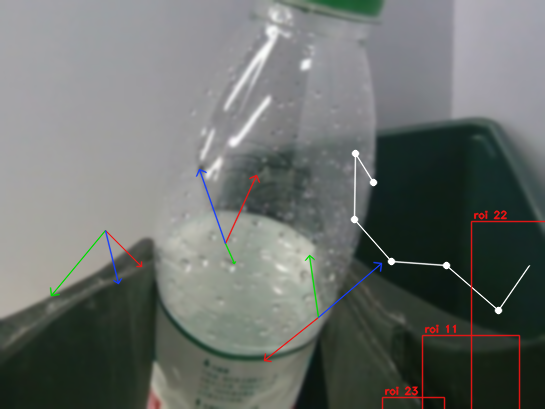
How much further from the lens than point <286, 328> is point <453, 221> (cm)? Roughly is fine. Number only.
35
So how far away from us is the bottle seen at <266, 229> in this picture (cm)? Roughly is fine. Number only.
10
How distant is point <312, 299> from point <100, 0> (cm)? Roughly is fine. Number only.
43
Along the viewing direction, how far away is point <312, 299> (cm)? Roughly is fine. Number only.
11
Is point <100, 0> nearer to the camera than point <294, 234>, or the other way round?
point <294, 234>
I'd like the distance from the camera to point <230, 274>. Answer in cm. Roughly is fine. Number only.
10
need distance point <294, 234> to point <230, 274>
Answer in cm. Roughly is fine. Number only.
2
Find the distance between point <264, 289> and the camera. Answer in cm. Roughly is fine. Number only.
10
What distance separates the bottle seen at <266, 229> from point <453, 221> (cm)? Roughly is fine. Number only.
40
